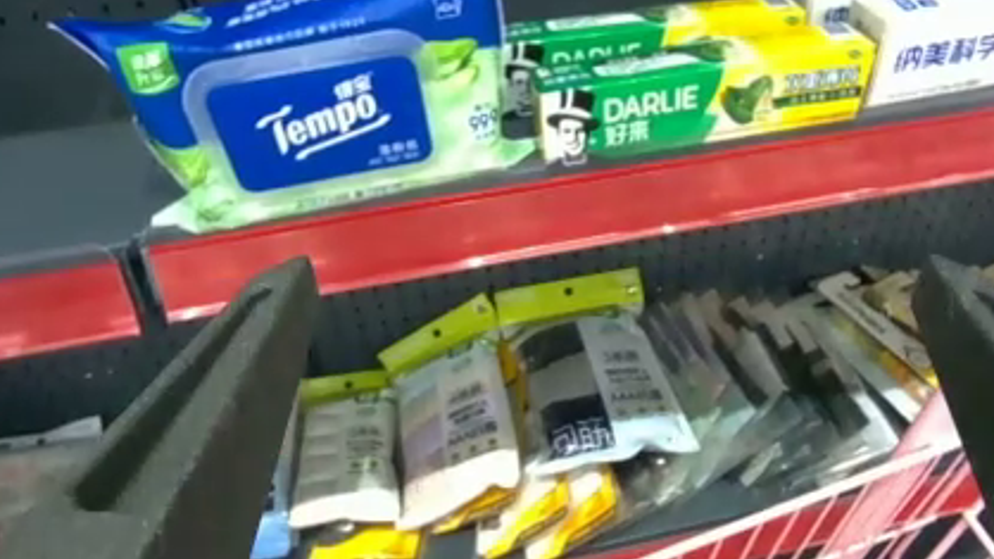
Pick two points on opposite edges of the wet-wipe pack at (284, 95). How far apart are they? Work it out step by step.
Physical size ≈ 17.3 cm
Opposite edges: (140, 124), (500, 54)
Size in pixels = √((500 - 140)² + (124 - 54)²) = 367 px
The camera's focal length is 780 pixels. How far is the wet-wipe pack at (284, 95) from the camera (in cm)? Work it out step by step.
Distance = focal length × physical size / size in pixels = 780 × 17.3 / 367 = 36.8 cm
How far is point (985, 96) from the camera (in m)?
0.487
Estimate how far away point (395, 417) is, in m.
0.810
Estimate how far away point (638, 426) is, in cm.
70.8
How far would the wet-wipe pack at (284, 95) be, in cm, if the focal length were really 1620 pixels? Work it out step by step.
Distance = focal length × physical size / size in pixels = 1620 × 17.3 / 367 = 76.4 cm
